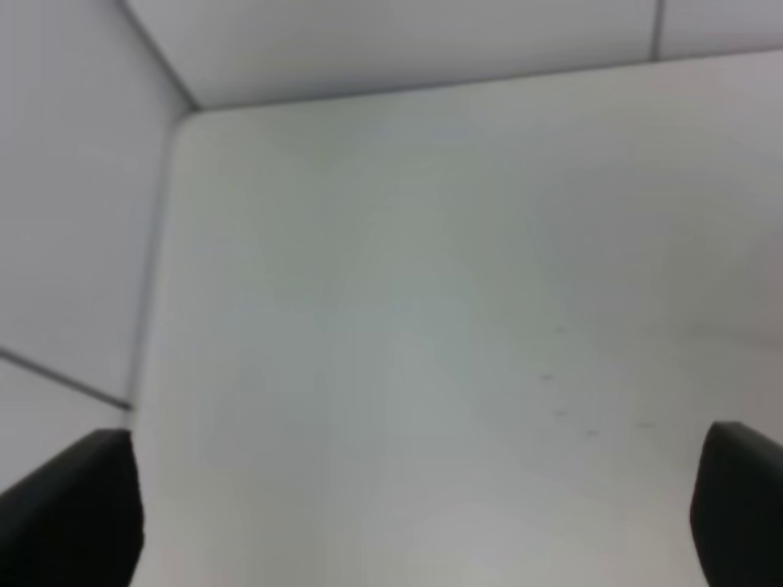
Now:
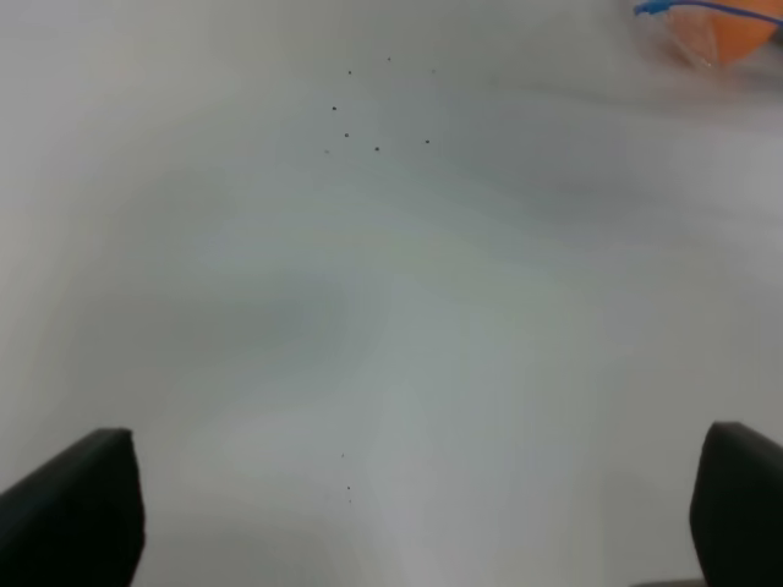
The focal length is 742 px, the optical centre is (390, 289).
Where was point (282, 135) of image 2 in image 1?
[474, 465]
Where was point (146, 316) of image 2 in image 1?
out of view
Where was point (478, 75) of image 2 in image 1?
[685, 379]
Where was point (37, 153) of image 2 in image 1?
[245, 480]
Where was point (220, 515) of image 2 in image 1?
out of view
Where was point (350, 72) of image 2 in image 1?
[538, 369]
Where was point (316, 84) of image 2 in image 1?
[503, 388]
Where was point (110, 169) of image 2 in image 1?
[313, 508]
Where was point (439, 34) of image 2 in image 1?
[635, 307]
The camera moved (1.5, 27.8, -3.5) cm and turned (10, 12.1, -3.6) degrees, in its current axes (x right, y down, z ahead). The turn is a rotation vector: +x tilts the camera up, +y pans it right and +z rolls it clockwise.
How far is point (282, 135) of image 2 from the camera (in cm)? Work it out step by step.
Same point in image 1: (474, 465)
Lens distortion: small
Without the rotation = (474, 465) rotated by (-10, -12.1, 3.6) degrees = (301, 610)
Parallax in y = 610 - 135 = 475 px
Pixels from centre = 610 - 289 = 321 px
Depth = (focal length * move down - pixels from centre * move ahead) / parallax = (742 * 27.8 - 321 * (-3.5)) / 475 = (20627.6 - (-1123.5)) / 475 = 21751.1 / 475 = 45.8 cm
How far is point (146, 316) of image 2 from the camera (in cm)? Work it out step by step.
Same point in image 1: out of view, so can't triangulate
Depth: about 37.5 cm
